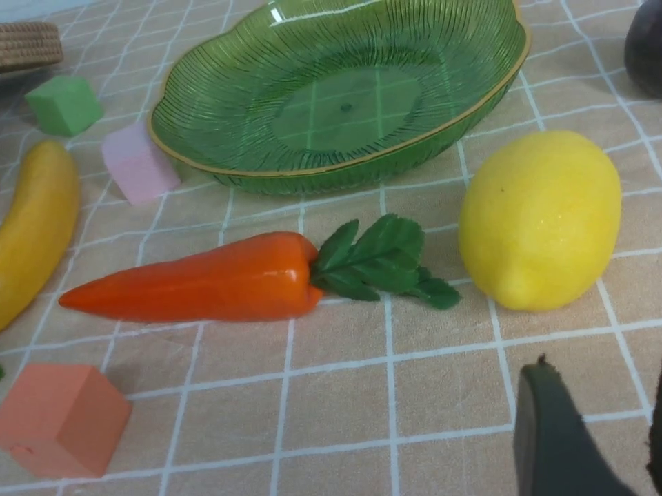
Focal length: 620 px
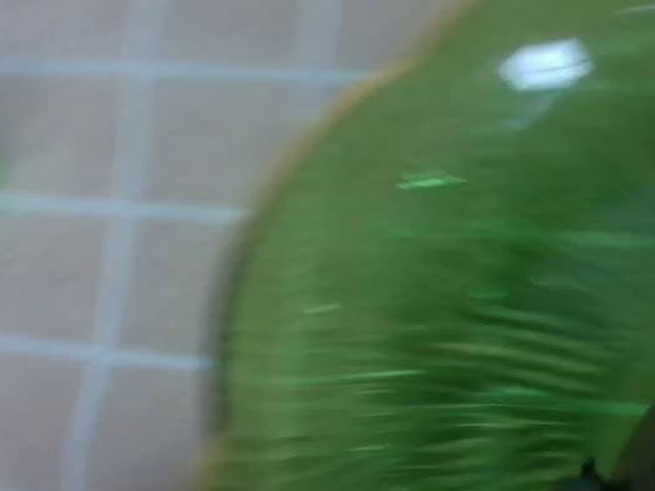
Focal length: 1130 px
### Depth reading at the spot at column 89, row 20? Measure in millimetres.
350

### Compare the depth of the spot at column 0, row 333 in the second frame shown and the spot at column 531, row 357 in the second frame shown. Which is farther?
spot at column 0, row 333 in the second frame shown

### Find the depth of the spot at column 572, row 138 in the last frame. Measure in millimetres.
261

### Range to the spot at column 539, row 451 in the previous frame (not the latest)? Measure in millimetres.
82

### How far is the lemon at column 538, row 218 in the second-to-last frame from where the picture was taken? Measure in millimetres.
233

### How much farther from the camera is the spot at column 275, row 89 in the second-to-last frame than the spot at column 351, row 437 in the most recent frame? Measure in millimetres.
240

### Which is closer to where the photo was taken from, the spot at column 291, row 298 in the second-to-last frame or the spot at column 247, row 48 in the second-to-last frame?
spot at column 291, row 298 in the second-to-last frame

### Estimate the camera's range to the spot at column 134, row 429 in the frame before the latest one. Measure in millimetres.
288

